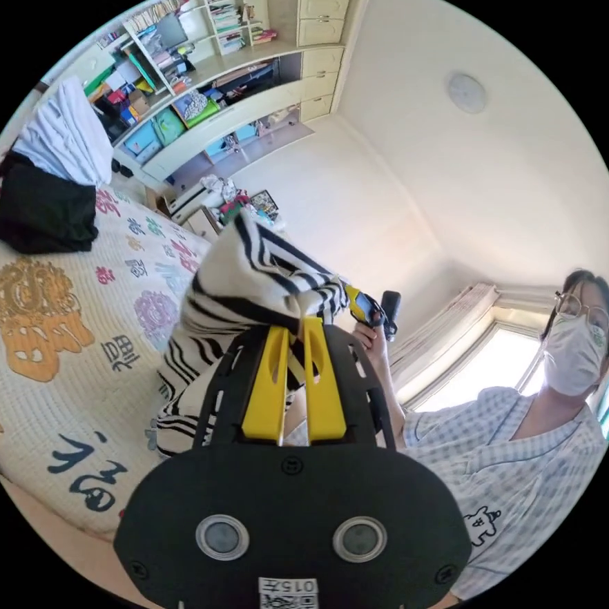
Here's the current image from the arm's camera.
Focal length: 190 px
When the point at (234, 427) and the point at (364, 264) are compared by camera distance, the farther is the point at (364, 264).
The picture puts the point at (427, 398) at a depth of one hundred fifty-one centimetres.
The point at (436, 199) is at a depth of one hundred eighty-six centimetres.
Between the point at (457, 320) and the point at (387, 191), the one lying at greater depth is the point at (387, 191).
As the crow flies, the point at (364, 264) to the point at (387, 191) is one hundred five centimetres.
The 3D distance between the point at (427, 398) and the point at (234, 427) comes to two hundred seven centimetres.
